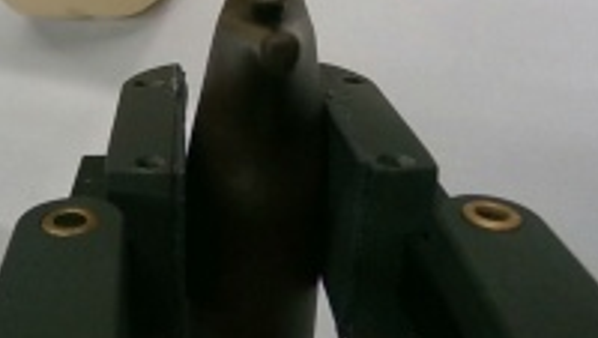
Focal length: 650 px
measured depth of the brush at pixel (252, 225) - 3 inches
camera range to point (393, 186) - 3 inches
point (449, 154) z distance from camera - 7 inches
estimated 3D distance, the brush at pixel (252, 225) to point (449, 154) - 4 inches
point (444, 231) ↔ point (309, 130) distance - 1 inch
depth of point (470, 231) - 3 inches
